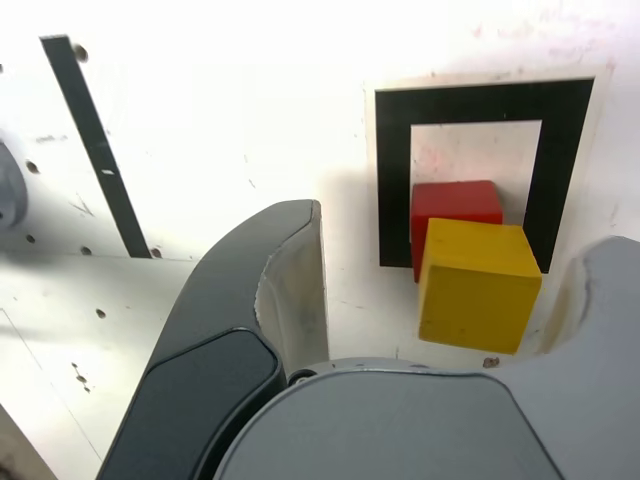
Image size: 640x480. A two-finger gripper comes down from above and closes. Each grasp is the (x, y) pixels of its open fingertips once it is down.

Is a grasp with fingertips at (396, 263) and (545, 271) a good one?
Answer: Yes

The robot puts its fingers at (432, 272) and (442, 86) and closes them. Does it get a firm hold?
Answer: No

